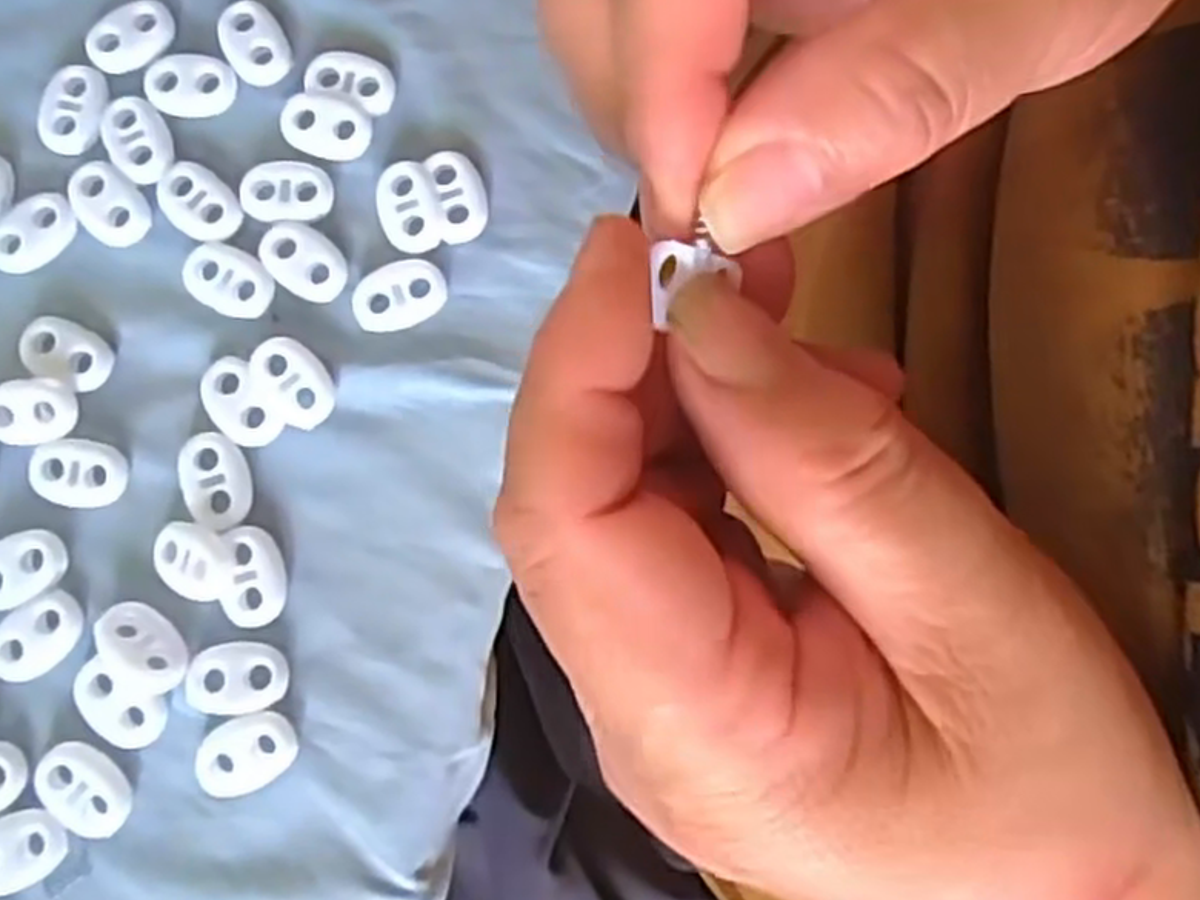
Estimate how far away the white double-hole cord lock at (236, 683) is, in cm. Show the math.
Opposite edges: (184, 680), (289, 680)
Real size ≈ 2.3 cm
Size in the image = 289 - 184 = 105 px
Focal length ≈ 1070 px
Distance from the camera = focal length · real size / size in the image = 1070 · 2.3 / 105 = 23.4 cm
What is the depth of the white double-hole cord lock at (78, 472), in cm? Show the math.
Opposite edges: (28, 472), (128, 472)
Real size ≈ 2.3 cm
Size in the image = 128 - 28 = 100 px
Distance from the camera = focal length · real size / size in the image = 1070 · 2.3 / 100 = 24.6 cm
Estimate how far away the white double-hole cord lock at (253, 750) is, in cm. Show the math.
Opposite edges: (195, 754), (297, 754)
Real size ≈ 2.2 cm
Size in the image = 297 - 195 = 102 px
Distance from the camera = focal length · real size / size in the image = 1070 · 2.2 / 102 = 23.1 cm
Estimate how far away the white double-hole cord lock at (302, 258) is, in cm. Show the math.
Opposite edges: (265, 232), (341, 291)
Real size ≈ 2.3 cm
Size in the image = √((341 - 265)² + (291 - 232)²) = 96 px
Distance from the camera = focal length · real size / size in the image = 1070 · 2.3 / 96 = 25.6 cm
